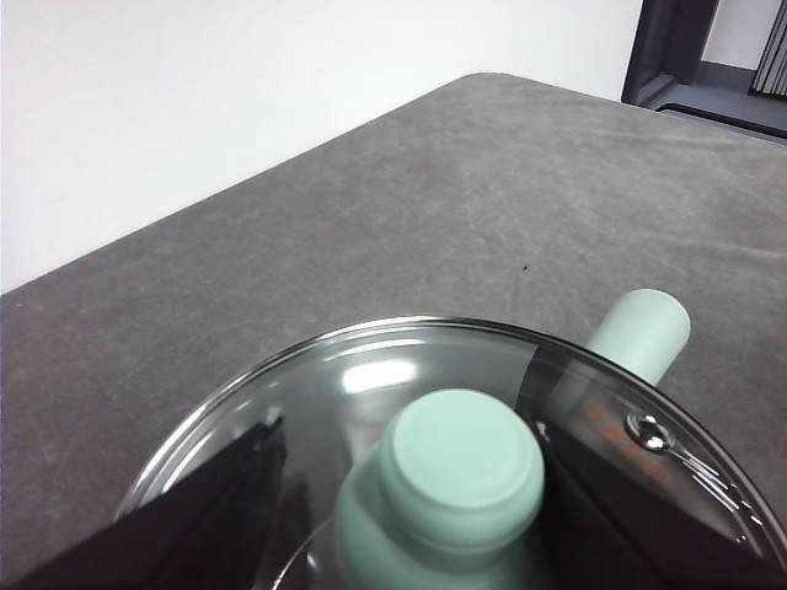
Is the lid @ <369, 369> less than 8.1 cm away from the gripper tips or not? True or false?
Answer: True.
